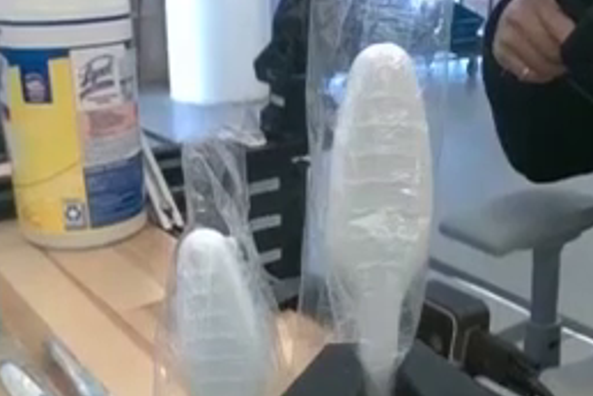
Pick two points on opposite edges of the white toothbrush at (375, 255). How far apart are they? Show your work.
True size ≈ 1.4 cm
Endpoints: (328, 252), (426, 259)
Size in the image = √((426 - 328)² + (259 - 252)²) = 98 px
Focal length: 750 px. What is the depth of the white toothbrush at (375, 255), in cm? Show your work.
Depth = focal length × true size / size in the image = 750 × 1.4 / 98 = 10.7 cm
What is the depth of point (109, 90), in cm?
57.3
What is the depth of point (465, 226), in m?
0.85
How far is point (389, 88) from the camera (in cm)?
10.3
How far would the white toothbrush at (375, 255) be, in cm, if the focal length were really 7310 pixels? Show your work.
Depth = focal length × true size / size in the image = 7310 × 1.4 / 98 = 104.4 cm
